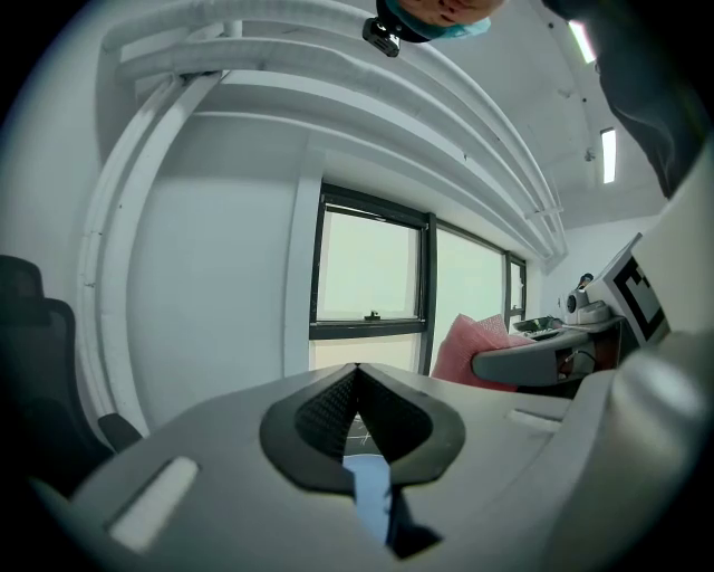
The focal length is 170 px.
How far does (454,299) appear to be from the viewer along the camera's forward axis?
1431 millimetres

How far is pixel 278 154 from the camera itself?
1.907 ft

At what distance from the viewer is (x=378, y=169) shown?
2.582 feet

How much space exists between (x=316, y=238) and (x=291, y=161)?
1.356 feet

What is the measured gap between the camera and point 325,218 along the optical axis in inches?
38.79

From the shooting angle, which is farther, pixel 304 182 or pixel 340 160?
pixel 340 160

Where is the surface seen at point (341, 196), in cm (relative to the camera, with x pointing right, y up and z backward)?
(-7.7, 52.5, -96.4)

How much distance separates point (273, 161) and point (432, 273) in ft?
3.919

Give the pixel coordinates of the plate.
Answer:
[370, 492]

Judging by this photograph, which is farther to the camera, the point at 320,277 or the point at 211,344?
the point at 320,277

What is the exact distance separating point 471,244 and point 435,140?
1.220 m

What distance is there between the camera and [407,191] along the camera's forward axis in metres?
0.967

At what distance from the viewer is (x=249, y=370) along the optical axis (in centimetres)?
53.4

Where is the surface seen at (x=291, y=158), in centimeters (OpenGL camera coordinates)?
(-27.0, 53.3, -60.4)

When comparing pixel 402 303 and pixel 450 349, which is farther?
pixel 402 303

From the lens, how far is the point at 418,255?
124.6 centimetres

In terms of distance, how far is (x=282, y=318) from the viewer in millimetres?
591

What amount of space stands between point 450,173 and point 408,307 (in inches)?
40.72
